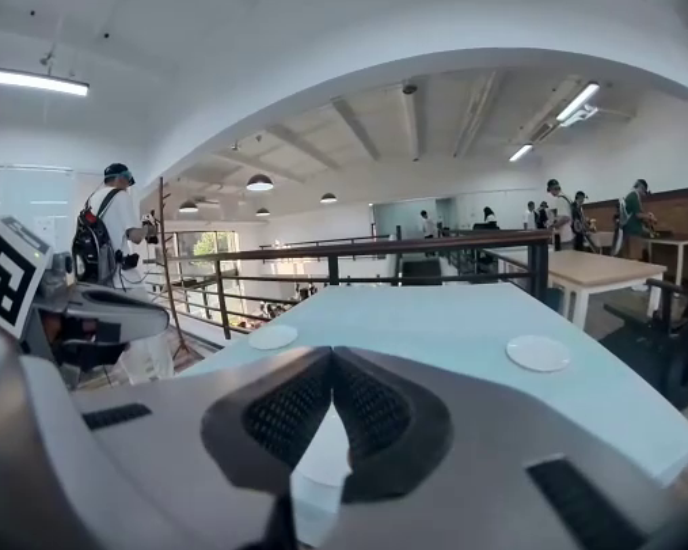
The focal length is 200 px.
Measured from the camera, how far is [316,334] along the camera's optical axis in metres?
0.637

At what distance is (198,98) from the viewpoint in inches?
60.62

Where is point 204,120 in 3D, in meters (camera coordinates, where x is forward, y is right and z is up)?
(1.530, -1.502, 1.619)

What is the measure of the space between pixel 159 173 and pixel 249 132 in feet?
5.739

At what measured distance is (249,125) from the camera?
1.424 metres

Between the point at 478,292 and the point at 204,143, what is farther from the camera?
the point at 204,143

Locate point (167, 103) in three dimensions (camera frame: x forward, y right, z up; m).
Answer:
(1.806, -2.687, 2.506)

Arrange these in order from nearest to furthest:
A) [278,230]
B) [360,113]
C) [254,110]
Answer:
[254,110], [360,113], [278,230]

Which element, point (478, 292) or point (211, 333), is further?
point (211, 333)

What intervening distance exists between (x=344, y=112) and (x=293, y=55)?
115.39 inches

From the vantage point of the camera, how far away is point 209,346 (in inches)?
77.16

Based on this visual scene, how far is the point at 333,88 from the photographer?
1112mm

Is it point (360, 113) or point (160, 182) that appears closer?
point (160, 182)

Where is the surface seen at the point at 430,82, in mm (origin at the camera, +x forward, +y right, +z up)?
(2512, 1600, 3287)

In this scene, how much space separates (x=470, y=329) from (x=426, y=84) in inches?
165.10

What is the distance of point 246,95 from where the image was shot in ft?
4.225

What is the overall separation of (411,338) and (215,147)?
8.013 feet

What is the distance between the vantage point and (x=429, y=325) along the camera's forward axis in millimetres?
631

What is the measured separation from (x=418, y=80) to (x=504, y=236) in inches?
137.69

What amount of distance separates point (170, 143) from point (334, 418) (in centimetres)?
338.2

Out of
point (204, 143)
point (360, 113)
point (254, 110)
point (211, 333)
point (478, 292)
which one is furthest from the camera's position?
point (360, 113)

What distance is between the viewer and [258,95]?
4.077 ft

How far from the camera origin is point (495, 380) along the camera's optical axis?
34.2cm
